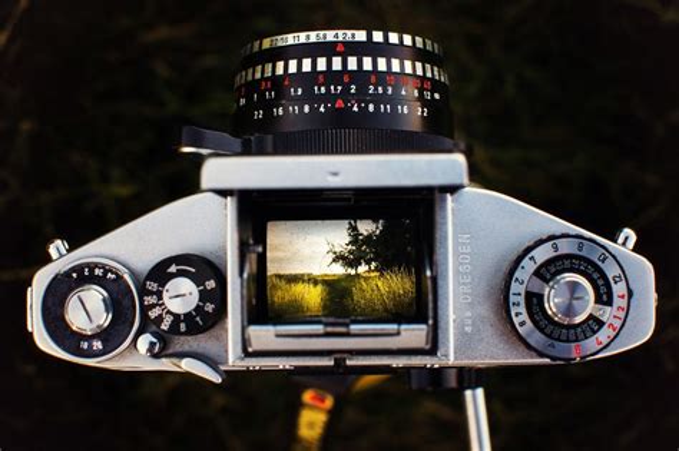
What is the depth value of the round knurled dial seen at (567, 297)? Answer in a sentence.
The scene depth at the round knurled dial seen at (567, 297) is 31.4 cm.
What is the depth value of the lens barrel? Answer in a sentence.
The scene depth at the lens barrel is 32.1 cm.
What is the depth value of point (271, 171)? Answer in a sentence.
The scene depth at point (271, 171) is 29.7 cm.
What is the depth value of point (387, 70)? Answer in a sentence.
The scene depth at point (387, 70) is 32.3 cm.
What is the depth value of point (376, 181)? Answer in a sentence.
The scene depth at point (376, 181) is 29.7 cm.
